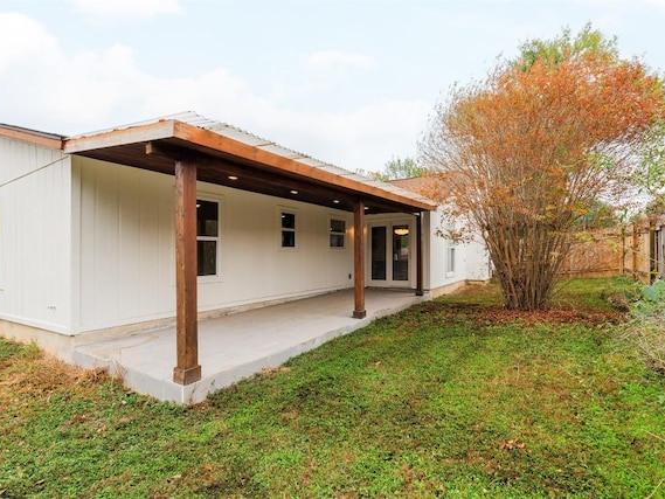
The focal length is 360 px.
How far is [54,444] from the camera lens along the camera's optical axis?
2794mm

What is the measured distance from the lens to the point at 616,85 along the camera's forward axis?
17.9 feet

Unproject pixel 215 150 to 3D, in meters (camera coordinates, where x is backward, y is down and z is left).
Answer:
(-3.49, -0.96, 1.13)

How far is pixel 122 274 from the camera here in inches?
197

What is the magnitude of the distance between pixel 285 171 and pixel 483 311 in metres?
4.83

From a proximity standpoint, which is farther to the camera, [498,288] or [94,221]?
[498,288]

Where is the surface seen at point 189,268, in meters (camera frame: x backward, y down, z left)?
(-3.45, 0.18, 1.37)

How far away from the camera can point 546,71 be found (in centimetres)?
580

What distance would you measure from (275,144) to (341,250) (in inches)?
245

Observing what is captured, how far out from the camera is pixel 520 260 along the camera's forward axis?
6508mm

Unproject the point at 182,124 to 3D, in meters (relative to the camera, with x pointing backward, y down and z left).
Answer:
(-3.11, -1.08, 1.29)

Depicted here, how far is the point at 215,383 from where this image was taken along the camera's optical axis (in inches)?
142

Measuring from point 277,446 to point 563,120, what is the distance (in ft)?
20.1

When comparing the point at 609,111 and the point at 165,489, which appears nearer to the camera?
the point at 165,489

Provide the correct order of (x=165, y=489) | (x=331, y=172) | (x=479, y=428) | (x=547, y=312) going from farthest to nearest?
(x=547, y=312) → (x=331, y=172) → (x=479, y=428) → (x=165, y=489)

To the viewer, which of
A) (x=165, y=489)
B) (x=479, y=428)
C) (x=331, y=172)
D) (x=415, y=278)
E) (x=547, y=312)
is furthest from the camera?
(x=415, y=278)

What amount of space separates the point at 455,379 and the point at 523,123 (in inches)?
174

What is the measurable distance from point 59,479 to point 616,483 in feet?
11.4

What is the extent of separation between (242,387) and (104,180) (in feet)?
11.0

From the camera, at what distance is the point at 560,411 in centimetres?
304

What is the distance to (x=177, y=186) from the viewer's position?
351 cm

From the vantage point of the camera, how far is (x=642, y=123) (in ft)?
17.8

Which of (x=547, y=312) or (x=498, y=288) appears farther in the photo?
(x=498, y=288)
